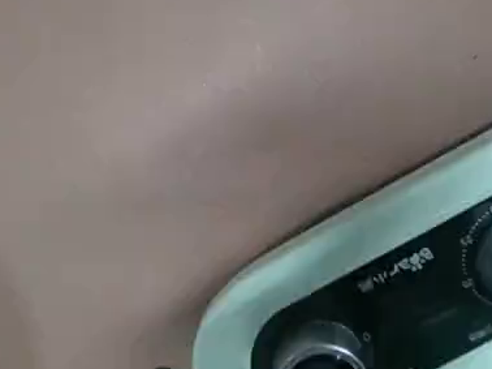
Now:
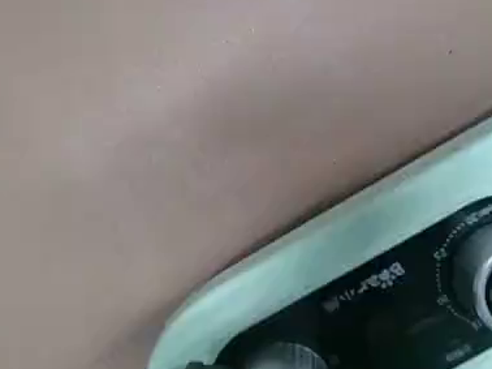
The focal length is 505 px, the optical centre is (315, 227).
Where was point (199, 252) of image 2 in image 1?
[237, 240]
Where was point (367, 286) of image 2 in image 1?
[399, 268]
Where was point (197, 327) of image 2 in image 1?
[242, 305]
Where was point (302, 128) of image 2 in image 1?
[336, 126]
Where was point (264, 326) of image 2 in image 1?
[304, 305]
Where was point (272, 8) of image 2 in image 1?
[311, 15]
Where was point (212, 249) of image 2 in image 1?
[250, 238]
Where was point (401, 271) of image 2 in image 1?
[430, 256]
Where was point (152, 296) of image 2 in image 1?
[193, 281]
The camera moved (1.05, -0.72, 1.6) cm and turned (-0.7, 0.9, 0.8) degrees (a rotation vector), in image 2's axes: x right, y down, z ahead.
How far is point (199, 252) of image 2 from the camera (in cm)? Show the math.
In image 1: (237, 240)
Lens distortion: small
Without the rotation = (237, 240) rotated by (0.7, -0.9, -0.8) degrees = (229, 235)
Disparity in x = 229 - 199 = 30 px
Pixels from centre = 229 - 315 = -86 px
Depth = (focal length · move right - pixels from centre · move ahead) / disparity = (505 · 1.05 - (-86) · 1.6) / 30 = (530.25 - (-137.6)) / 30 = 667.85 / 30 = 22.3 cm
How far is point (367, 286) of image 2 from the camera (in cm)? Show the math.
In image 1: (399, 268)
Lens distortion: small
Without the rotation = (399, 268) rotated by (0.7, -0.9, -0.8) degrees = (391, 261)
Disparity in y = 261 - 286 = -25 px
Pixels from centre = 261 - 227 = 34 px
Depth = (focal length · move down - pixels from centre · move ahead) / disparity = (505 · (-0.72) - 34 · 1.6) / (-25) = (-363.6 - 54.4) / (-25) = -418 / (-25) = 16.7 cm
